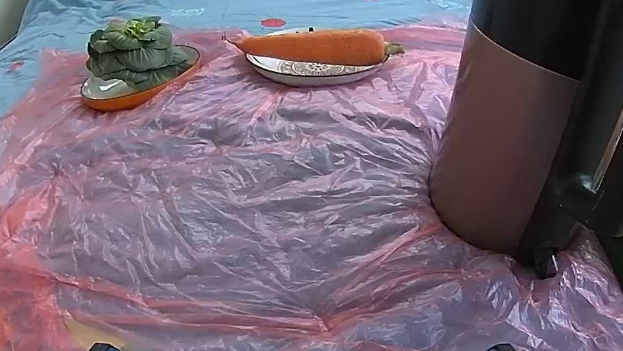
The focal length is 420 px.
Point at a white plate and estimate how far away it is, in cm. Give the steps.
Position in the image: (301, 74)
Edges: (254, 69), (368, 76)
Size in the image = √((368 - 254)² + (76 - 69)²) = 114 px
Physical size ≈ 13.9 cm
Depth = focal length × physical size / size in the image = 420 × 13.9 / 114 = 51.2 cm
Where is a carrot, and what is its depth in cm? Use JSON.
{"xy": [320, 46], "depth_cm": 49.3}
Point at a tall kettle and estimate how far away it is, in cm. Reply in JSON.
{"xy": [582, 59], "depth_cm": 18.3}
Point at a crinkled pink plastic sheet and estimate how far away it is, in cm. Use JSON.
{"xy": [252, 232], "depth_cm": 31.9}
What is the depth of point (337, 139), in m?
0.385
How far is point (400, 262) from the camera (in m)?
0.291
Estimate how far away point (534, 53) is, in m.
0.200
